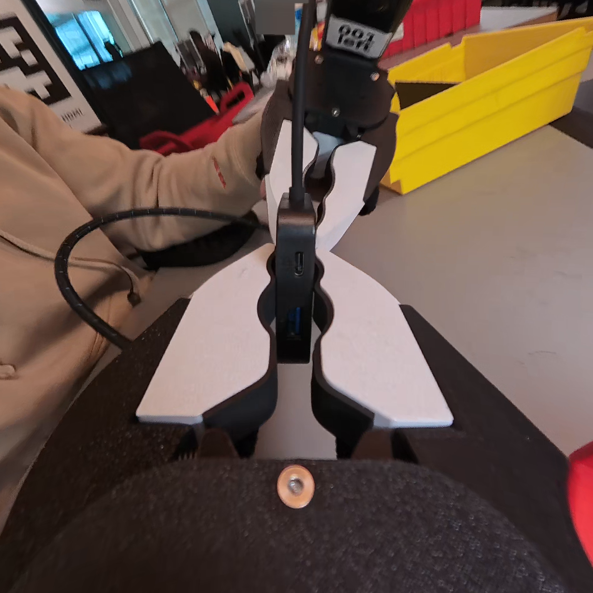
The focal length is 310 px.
[request] Please tell me the depth of the point at <560, 481> as seen from the camera.
[reply] about 6.2 inches
[request] Please tell me the depth of the point at <132, 400> as seen from the camera.
[reply] about 2.7 inches
[request] Please tell me the depth of the point at <61, 213> as seen from the camera.
[reply] about 13.9 inches
[request] Please tell me the depth of the point at <69, 401> as seen from the camera.
[reply] about 12.6 inches
